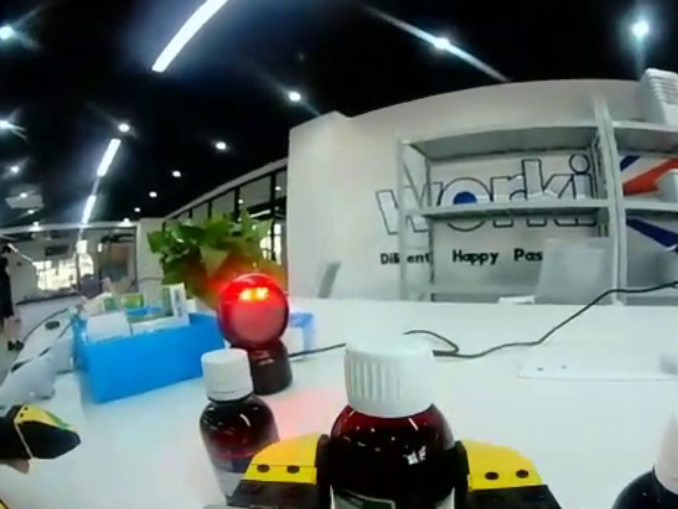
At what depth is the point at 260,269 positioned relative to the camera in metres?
0.780

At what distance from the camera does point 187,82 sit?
264.7cm

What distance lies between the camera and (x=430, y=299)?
257.7cm

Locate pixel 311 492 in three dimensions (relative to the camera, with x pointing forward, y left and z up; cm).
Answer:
(6.4, 1.0, -6.1)

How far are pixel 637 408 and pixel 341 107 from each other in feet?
11.850

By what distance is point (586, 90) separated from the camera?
1.768 m

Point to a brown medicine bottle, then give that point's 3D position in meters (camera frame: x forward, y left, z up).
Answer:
(391, 495), at (0.071, -0.012, -0.071)

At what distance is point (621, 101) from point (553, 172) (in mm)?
1000

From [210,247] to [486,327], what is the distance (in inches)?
24.62

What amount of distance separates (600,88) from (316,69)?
2.649m

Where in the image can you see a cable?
[567, 319]

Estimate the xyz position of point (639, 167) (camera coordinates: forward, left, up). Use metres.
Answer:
(1.506, -2.250, 0.801)

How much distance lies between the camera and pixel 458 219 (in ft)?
8.273

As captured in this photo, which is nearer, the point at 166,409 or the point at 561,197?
the point at 166,409

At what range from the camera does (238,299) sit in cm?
33.9

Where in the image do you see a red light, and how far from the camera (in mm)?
(254, 319), 341 mm

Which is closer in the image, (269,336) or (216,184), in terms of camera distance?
(269,336)

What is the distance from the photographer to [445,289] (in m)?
2.396

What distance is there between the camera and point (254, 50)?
2.343m

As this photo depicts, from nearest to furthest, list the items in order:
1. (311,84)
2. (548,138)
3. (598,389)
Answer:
(598,389) → (548,138) → (311,84)
